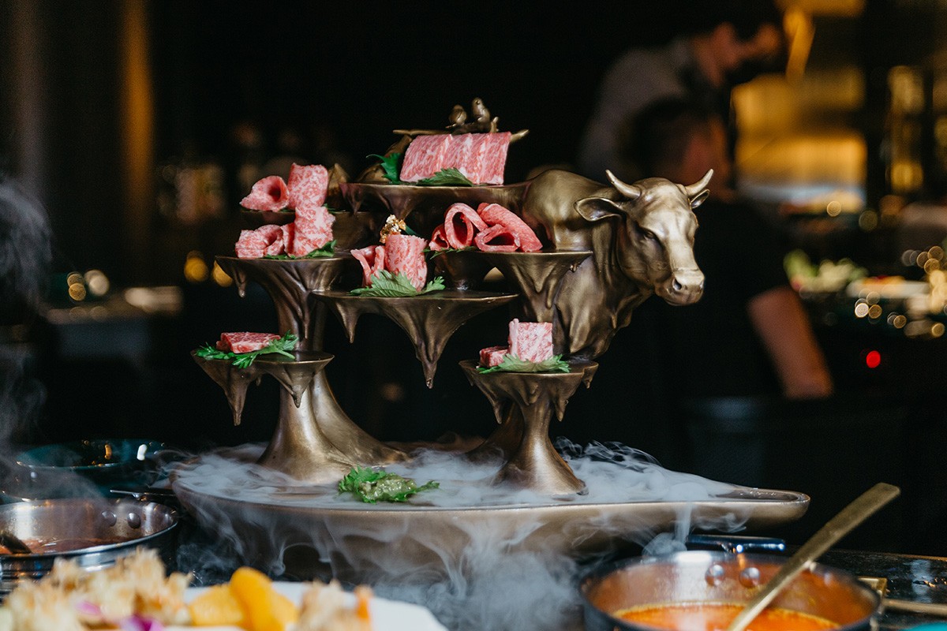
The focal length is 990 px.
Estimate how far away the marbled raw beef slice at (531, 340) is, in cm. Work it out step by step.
Endpoints: (508, 340), (552, 340)
Real span ≈ 5.1 cm
Apparent span = 552 - 508 = 44 px
Distance = focal length · real span / apparent span = 990 · 5.1 / 44 = 114.8 cm
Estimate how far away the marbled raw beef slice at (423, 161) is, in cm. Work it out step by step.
Endpoints: (400, 179), (452, 135)
Real span ≈ 8.6 cm
Apparent span = √((452 - 400)² + (179 - 135)²) = 68 px
Distance = focal length · real span / apparent span = 990 · 8.6 / 68 = 125.2 cm
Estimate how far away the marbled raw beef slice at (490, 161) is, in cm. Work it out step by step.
Endpoints: (492, 132), (492, 184)
Real span ≈ 6.5 cm
Apparent span = 184 - 132 = 52 px
Distance = focal length · real span / apparent span = 990 · 6.5 / 52 = 123.8 cm
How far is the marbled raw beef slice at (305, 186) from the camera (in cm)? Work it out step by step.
Endpoints: (294, 163), (294, 208)
Real span ≈ 5.7 cm
Apparent span = 208 - 163 = 45 px
Distance = focal length · real span / apparent span = 990 · 5.7 / 45 = 125.4 cm
